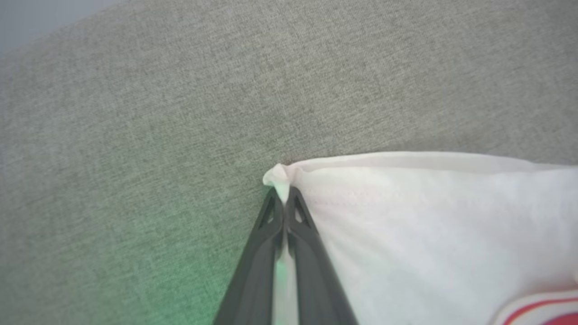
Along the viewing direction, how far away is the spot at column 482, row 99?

4.5 inches

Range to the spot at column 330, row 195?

4.0 inches

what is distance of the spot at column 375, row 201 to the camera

4.1 inches

